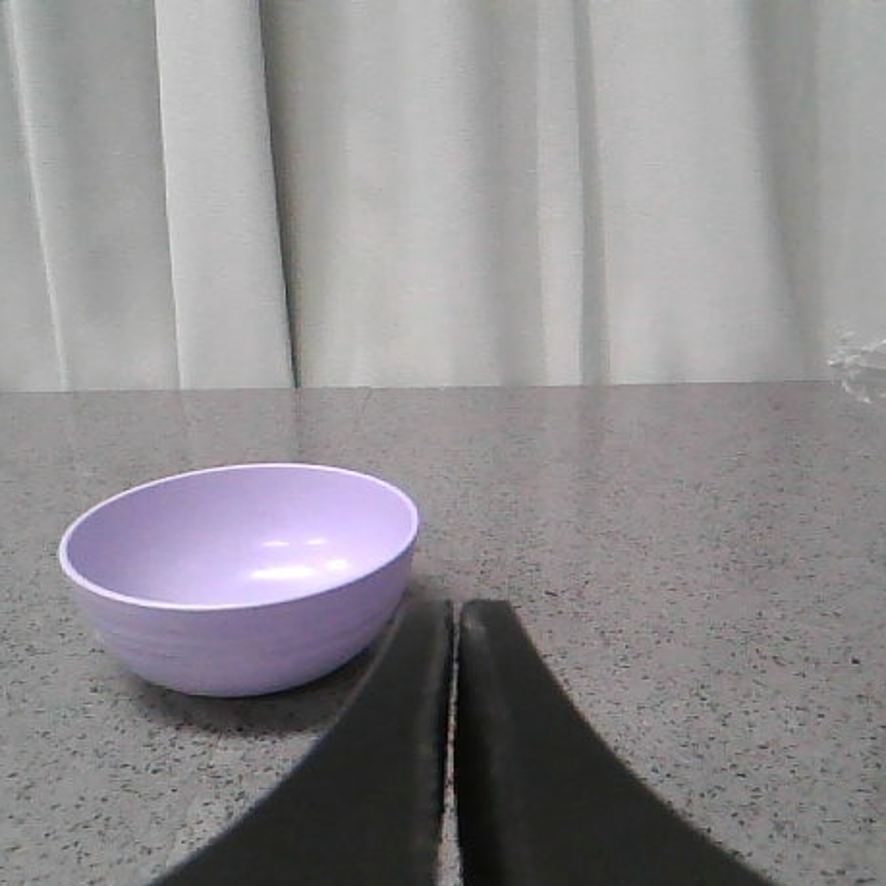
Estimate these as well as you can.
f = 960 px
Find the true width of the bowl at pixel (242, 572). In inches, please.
4.7

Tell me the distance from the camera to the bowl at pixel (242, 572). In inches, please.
16.4

